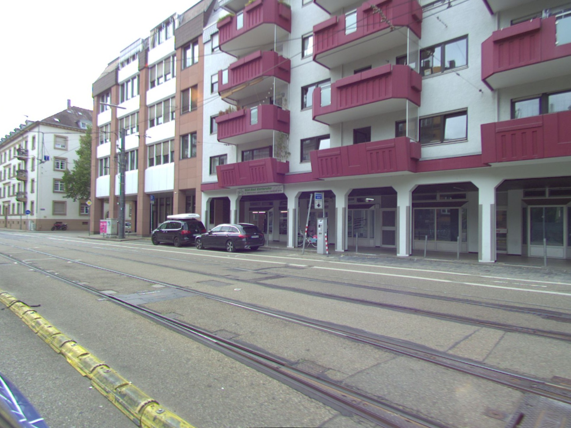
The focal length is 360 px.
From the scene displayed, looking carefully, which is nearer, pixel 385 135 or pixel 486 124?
pixel 486 124

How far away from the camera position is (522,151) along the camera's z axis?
1111 centimetres

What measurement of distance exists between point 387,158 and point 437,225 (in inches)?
223

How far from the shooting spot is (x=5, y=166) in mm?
65580

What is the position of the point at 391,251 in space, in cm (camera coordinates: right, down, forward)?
(507, 175, 1694)

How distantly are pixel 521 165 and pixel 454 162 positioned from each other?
2.13m

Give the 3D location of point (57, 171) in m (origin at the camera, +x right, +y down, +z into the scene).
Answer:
(-33.71, -6.20, 53.18)

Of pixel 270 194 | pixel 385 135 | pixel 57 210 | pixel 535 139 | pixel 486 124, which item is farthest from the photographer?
pixel 57 210

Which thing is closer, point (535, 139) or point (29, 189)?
point (535, 139)

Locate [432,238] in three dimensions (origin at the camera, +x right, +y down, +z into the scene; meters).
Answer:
(7.43, 1.19, 17.85)

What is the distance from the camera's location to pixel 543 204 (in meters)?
14.7

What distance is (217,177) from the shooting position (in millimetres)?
23831

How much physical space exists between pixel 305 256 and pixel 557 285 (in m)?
9.67

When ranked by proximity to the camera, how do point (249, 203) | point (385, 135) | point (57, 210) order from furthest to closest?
point (57, 210) > point (249, 203) > point (385, 135)

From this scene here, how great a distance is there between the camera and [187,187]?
26237mm

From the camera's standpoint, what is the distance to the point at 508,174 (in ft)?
41.0

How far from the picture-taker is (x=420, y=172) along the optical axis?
14571 mm

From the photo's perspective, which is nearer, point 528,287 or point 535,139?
point 528,287

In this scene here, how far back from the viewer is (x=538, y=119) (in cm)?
1069

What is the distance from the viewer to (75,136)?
180ft

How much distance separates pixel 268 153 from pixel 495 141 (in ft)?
41.4

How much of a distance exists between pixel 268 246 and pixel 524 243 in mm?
12553

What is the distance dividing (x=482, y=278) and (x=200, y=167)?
19.9 m
